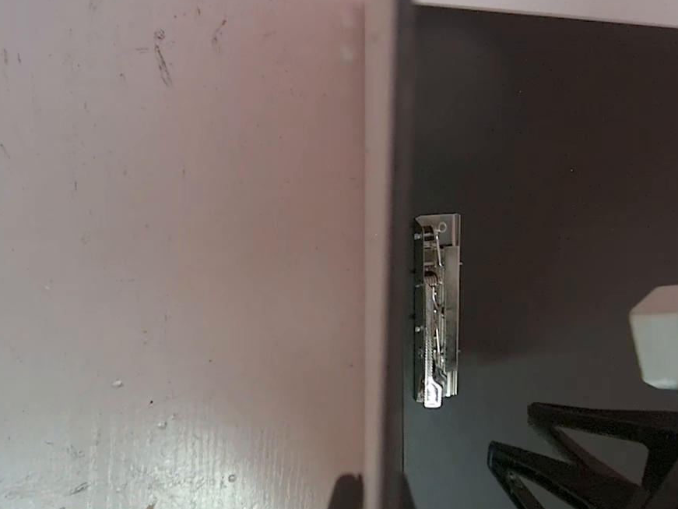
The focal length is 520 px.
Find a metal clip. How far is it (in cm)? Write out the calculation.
Location: (438, 229)
Edges: (435, 407), (437, 214)
Span in pixels = √((437 - 435)² + (407 - 214)²) = 193 px
True span ≈ 10.3 cm
Distance = focal length · true span / span in pixels = 520 · 10.3 / 193 = 27.8 cm
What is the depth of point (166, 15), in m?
0.228
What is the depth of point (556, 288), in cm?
32.6
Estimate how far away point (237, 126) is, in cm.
24.4
